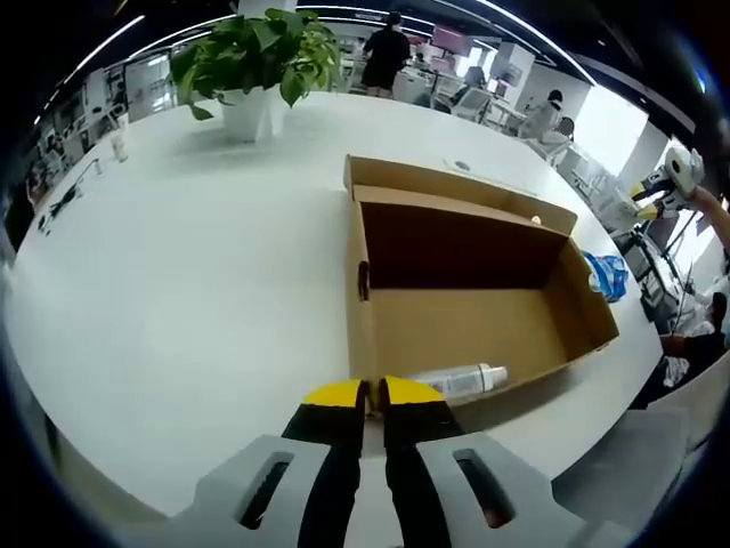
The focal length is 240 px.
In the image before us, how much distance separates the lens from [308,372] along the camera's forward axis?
0.606ft

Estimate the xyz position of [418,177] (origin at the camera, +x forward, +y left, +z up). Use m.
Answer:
(0.336, -0.066, 0.140)

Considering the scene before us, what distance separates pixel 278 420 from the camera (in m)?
0.154

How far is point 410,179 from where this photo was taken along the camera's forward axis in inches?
13.24

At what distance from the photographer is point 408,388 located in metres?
0.097

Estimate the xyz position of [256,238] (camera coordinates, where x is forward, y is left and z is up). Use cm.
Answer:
(26.0, 13.9, 4.0)

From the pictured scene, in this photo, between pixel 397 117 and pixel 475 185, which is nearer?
pixel 475 185

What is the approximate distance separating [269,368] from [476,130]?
1.034 metres

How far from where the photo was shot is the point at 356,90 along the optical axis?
226.3cm

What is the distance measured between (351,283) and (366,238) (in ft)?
0.155

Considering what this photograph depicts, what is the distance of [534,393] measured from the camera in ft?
0.657

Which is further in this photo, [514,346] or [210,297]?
[514,346]

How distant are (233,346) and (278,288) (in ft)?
0.244

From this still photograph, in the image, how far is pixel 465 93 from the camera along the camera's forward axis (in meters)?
1.811

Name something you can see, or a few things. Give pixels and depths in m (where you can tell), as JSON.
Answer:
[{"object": "potted plant", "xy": [257, 69]}, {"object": "brown shoe box", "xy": [468, 285], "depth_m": 0.272}, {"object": "pack", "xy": [605, 277]}, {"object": "white table", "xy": [183, 285], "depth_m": 0.201}, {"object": "white bottle", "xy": [456, 380], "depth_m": 0.172}]

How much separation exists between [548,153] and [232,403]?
326.6 centimetres

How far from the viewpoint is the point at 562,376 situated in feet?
0.710
